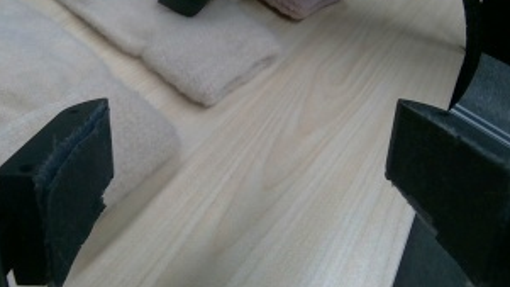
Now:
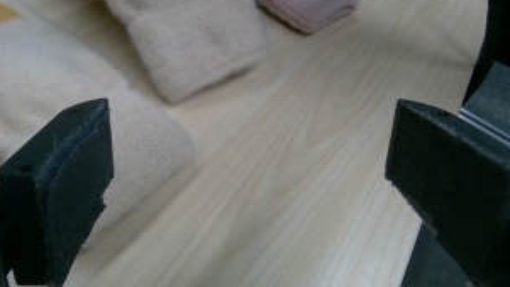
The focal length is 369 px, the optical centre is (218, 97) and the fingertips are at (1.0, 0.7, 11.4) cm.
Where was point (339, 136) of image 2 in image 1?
[330, 127]
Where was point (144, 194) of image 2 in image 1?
[126, 190]
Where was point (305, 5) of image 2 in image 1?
out of view
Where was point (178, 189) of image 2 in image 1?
[162, 184]
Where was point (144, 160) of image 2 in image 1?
[126, 154]
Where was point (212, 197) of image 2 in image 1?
[198, 193]
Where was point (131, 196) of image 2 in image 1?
[111, 192]
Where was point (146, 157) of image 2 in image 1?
[128, 150]
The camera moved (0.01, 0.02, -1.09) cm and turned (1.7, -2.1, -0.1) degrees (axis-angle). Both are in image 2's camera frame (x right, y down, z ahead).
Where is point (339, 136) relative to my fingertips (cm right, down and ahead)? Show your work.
Same point in image 1: (330, 127)
Lens distortion: small
Corrected for the turn = (330, 127) rotated by (-1.7, 2.1, 0.1) degrees = (345, 139)
Shift in x = 345 - 339 = 6 px, too small to triangulate
Depth ~ 21.9 cm
Right of the camera = (x - centre x) * depth / focal length = (339 - 218) * 21.9 / 369 = 7.2 cm
Down from the camera = (y - centre y) * depth / focal length = (136 - 97) * 21.9 / 369 = 2.3 cm
From the fingertips = (right, down, depth) - fingertips = (7.2, 2.3, 21.9) - (1.0, 0.7, 11.4) = (6.2, 1.6, 10.5) cm
If I closed now, would that point be between the fingertips? no
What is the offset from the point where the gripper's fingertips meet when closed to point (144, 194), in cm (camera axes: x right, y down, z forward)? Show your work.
Same point in image 1: (126, 190)
Lens distortion: small
Corrected for the turn = (126, 190) rotated by (-1.7, 2.1, 0.1) degrees = (139, 201)
Shift in y = 201 - 194 = 7 px, too small to triangulate
Depth ~ 16.1 cm
Right of the camera = (x - centre x) * depth / focal length = (144 - 218) * 16.1 / 369 = -3.2 cm
Down from the camera = (y - centre y) * depth / focal length = (194 - 97) * 16.1 / 369 = 4.2 cm
From the fingertips = (right, down, depth) - fingertips = (-3.2, 4.2, 16.1) - (1.0, 0.7, 11.4) = (-4.2, 3.5, 4.7) cm
If I closed now, would that point be between the fingertips? no
